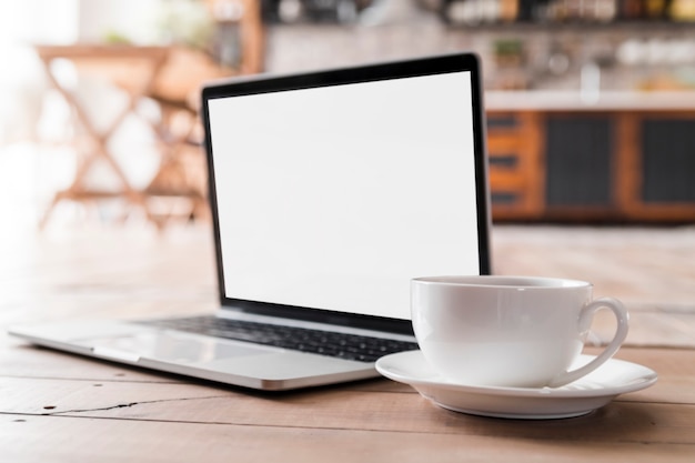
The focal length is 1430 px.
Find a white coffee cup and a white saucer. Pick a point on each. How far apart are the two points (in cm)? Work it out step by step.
White coffee cup: pixel (509, 329), depth ≈ 81.9 cm
White saucer: pixel (519, 398), depth ≈ 81.1 cm
Gap across the image ≈ 3.9 cm
Depth gap = 81.9 - 81.1 = 0.8 cm
Distance = √(gap across the image² + depth gap²) = √(3.9² + 0.8²) = 4.0 cm
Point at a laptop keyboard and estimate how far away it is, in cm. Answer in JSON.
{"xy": [290, 338], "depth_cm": 104.7}
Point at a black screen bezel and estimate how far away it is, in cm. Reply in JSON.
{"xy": [339, 80], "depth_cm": 105.9}
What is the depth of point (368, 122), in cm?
104.4
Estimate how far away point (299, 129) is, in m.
1.093
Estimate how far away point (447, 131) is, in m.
0.977
